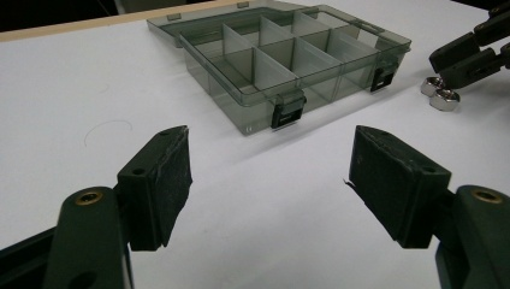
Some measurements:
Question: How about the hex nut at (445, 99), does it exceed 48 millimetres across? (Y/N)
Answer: N

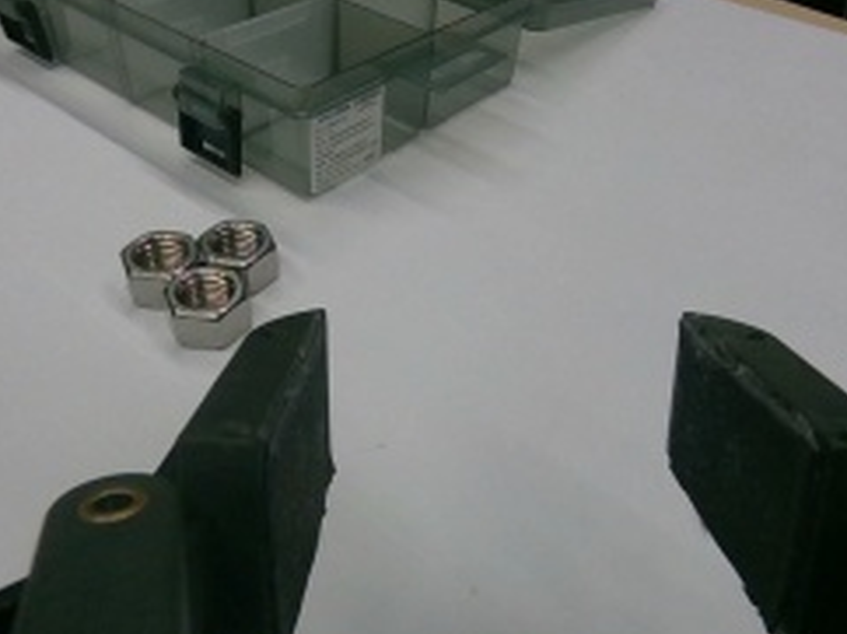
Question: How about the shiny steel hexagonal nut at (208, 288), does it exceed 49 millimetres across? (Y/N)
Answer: N

